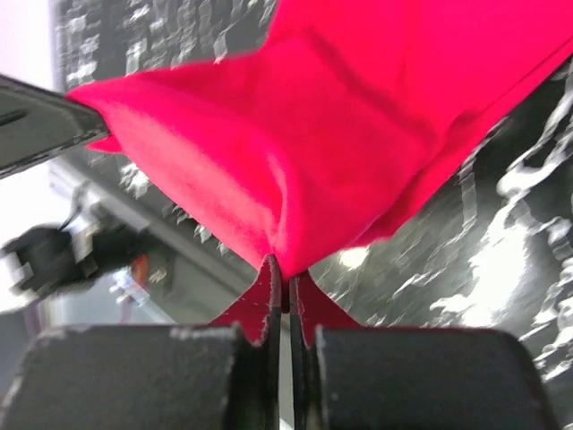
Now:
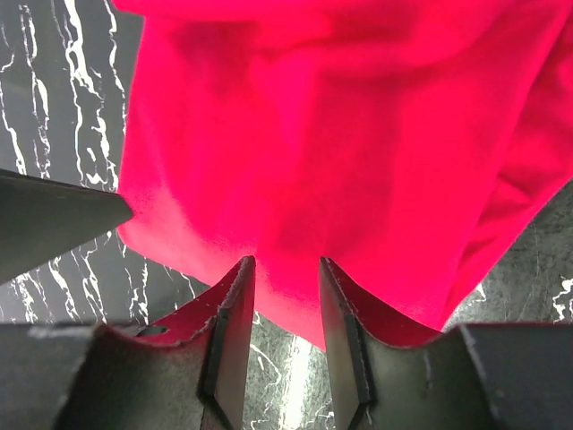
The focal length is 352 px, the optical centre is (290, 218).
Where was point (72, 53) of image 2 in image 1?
out of view
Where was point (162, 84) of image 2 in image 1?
out of view
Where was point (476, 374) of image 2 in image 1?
on the gripper
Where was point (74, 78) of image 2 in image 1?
out of view
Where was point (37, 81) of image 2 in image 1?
out of view
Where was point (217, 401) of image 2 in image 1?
on the gripper
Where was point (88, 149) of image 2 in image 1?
out of view
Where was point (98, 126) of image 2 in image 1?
out of view
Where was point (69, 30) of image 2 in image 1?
out of view
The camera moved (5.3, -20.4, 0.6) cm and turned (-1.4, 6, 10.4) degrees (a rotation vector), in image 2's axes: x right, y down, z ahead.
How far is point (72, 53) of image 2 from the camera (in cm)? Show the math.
Same point in image 1: out of view, so can't triangulate
Depth by eye ≈ 25.0 cm
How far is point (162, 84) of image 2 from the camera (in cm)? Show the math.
Same point in image 1: out of view, so can't triangulate
Depth by eye ≈ 18.0 cm
